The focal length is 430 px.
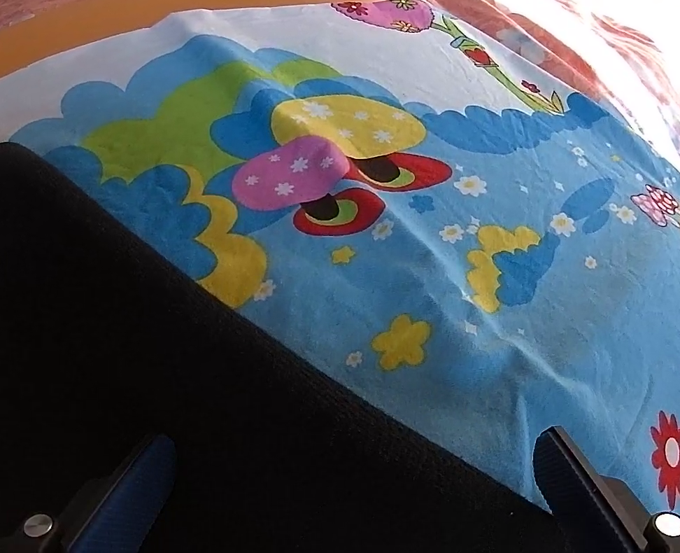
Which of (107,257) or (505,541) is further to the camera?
(107,257)

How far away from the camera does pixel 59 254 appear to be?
11.1 centimetres

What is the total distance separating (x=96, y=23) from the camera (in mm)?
247

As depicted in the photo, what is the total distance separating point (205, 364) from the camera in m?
0.104

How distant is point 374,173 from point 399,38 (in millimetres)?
172

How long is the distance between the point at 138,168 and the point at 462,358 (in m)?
0.157

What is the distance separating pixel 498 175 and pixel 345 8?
0.670 feet

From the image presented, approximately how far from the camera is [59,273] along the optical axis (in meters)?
0.109

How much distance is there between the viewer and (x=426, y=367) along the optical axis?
0.141m

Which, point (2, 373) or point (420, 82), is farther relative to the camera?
point (420, 82)

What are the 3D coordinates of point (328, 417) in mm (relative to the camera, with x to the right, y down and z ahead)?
(-3, 34, 100)

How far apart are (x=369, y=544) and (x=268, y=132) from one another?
181 millimetres

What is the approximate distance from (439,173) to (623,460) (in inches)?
6.18

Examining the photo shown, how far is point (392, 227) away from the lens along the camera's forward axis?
0.574ft

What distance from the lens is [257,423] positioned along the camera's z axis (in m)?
0.099

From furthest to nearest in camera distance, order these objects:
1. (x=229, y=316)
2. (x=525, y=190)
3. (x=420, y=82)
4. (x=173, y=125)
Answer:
(x=420, y=82), (x=525, y=190), (x=173, y=125), (x=229, y=316)

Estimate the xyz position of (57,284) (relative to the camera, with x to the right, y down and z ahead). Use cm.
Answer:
(-8.3, 0.0, 10.8)

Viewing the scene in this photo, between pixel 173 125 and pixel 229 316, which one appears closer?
pixel 229 316

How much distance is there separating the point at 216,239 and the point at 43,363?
0.082 meters

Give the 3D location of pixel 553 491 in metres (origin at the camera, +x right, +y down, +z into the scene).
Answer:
(0.054, 0.054, 0.091)

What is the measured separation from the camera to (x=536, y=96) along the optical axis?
1.017 feet

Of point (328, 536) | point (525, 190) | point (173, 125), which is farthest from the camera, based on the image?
point (525, 190)

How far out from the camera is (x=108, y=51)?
21.5cm
